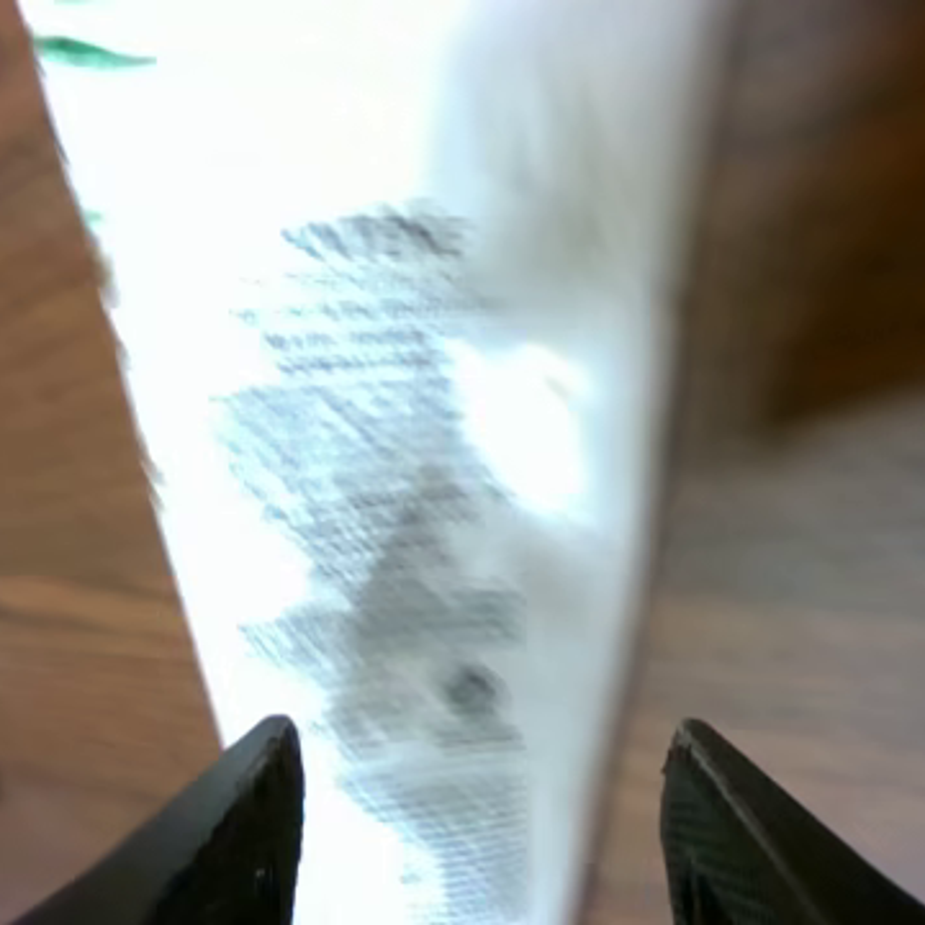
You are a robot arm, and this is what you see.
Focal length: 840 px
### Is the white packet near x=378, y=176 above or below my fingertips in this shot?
above

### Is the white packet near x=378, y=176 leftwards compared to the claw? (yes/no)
yes

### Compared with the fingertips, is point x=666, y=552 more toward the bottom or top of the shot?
top

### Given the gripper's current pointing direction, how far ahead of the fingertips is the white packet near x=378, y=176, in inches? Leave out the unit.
1.8

